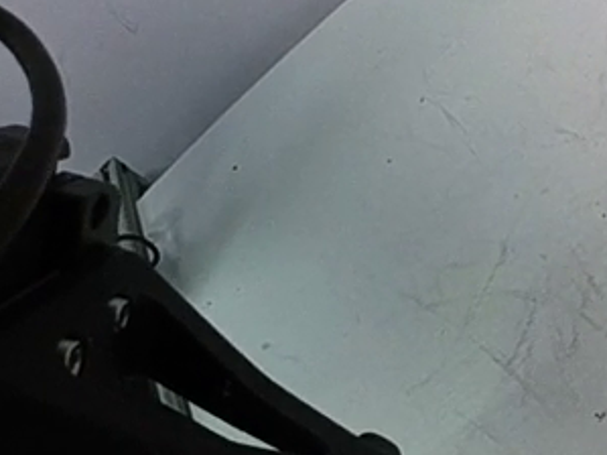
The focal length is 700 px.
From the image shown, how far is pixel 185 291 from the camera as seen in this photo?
1.687 feet

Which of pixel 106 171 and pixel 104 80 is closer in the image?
pixel 104 80

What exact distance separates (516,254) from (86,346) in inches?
10.60

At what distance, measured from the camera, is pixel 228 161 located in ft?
1.859

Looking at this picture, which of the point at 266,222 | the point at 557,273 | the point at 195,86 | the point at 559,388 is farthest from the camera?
the point at 195,86

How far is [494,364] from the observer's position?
0.320 metres

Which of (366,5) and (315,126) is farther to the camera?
(366,5)

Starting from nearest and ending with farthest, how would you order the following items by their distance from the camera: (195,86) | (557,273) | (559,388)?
(559,388) < (557,273) < (195,86)

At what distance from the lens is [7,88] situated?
0.560 m

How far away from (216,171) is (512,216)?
283 mm

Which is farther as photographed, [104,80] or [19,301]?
[104,80]

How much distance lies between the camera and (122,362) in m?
0.138

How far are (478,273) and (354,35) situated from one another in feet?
0.875

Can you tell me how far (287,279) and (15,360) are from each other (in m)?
0.348

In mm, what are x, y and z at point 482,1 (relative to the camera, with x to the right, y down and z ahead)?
(124, -163, 470)

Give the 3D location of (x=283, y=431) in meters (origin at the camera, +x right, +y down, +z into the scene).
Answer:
(-0.004, 0.039, 0.131)

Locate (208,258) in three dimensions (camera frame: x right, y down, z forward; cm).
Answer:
(-7.1, 2.3, 51.5)

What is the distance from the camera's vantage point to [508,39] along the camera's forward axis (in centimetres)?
43.2

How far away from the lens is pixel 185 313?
14.5 cm

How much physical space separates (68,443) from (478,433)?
0.807ft

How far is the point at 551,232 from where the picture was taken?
33.8 cm

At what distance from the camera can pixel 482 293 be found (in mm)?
347

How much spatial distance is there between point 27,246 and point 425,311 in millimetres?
264
